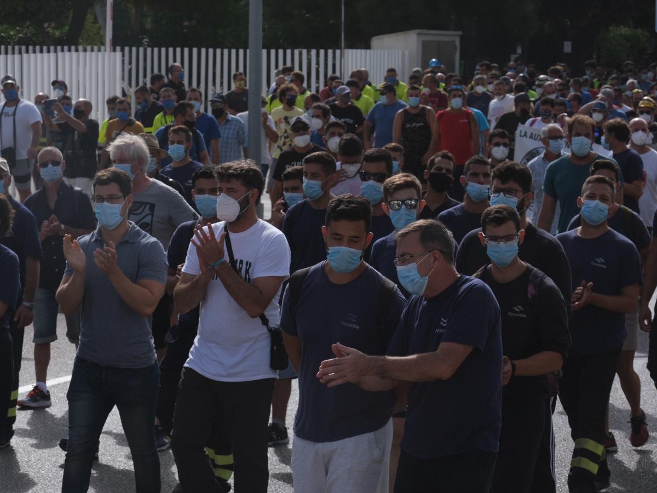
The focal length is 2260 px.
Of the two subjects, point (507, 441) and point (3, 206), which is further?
point (3, 206)

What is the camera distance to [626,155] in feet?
65.7

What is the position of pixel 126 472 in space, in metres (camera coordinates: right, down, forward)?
(-1.25, 1.40, 13.96)

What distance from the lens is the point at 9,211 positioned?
12479 mm

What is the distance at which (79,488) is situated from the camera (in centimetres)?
1097

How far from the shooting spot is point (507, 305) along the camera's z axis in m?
10.6

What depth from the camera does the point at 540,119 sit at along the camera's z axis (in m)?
29.1

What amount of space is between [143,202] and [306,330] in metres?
5.47

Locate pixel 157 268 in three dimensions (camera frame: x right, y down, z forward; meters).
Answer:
(-0.86, 0.11, 11.39)

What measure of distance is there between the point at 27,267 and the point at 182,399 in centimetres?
350

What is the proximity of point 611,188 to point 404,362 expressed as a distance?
515 cm

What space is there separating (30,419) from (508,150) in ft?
29.1

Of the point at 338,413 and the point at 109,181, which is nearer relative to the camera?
the point at 338,413

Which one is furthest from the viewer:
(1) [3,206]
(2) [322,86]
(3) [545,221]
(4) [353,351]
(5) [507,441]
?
(2) [322,86]

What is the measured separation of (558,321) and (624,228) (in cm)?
483

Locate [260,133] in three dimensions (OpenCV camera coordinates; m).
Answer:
(-0.66, -1.10, 22.00)

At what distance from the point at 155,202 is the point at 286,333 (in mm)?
4994

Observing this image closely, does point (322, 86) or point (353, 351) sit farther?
point (322, 86)

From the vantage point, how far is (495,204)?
42.9ft

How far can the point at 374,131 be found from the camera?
32.2m

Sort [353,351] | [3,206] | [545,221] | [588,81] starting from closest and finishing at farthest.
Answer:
[353,351], [3,206], [545,221], [588,81]

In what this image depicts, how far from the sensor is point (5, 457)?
14471 mm

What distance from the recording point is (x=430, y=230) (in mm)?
9251
